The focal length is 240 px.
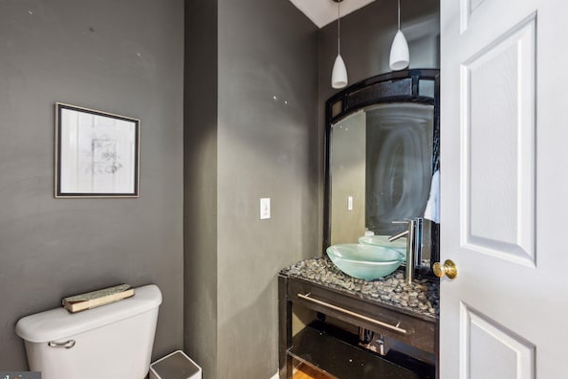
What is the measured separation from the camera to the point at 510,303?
627mm

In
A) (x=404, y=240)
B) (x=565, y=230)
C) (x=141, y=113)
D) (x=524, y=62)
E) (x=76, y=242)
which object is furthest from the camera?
(x=404, y=240)

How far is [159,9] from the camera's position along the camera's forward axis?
1.32m

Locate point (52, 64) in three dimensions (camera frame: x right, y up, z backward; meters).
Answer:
(-0.96, 0.52, -0.98)

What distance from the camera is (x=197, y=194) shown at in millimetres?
1327

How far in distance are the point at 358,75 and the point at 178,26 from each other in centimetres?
117

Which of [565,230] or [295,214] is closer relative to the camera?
[565,230]

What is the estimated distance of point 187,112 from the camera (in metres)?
1.39

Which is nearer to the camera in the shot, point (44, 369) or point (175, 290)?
point (44, 369)

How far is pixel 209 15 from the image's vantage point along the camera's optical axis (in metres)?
1.24

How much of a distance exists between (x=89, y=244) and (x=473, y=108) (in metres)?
1.61

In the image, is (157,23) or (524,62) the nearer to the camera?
(524,62)

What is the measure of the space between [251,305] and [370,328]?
64 cm

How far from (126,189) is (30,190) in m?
0.34

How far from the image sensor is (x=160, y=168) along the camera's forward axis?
1.34 m

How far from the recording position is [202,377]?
1.29 meters

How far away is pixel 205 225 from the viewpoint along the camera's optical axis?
128 centimetres

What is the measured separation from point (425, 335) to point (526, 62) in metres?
1.02

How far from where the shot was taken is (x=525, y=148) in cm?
60

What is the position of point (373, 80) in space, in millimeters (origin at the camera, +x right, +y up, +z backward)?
(573, 699, -1550)

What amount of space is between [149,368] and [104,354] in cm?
35

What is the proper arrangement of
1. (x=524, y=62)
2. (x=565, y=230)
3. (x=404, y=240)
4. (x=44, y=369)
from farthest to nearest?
(x=404, y=240)
(x=44, y=369)
(x=524, y=62)
(x=565, y=230)

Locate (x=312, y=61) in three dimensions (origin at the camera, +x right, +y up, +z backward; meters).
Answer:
(0.21, 0.97, -1.82)
